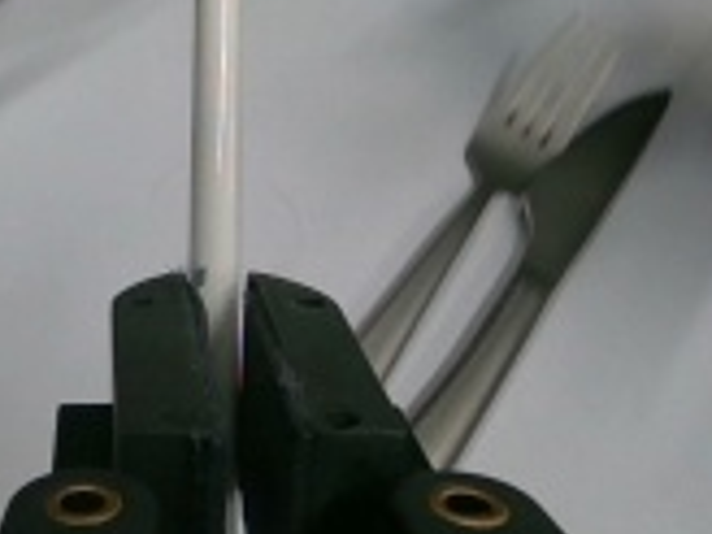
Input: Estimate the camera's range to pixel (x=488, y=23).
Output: 0.337 m
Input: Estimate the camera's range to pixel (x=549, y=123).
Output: 0.305 m
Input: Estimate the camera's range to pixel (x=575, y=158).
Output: 0.298 m
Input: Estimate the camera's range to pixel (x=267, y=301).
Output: 0.096 m
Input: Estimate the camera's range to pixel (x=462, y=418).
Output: 0.220 m
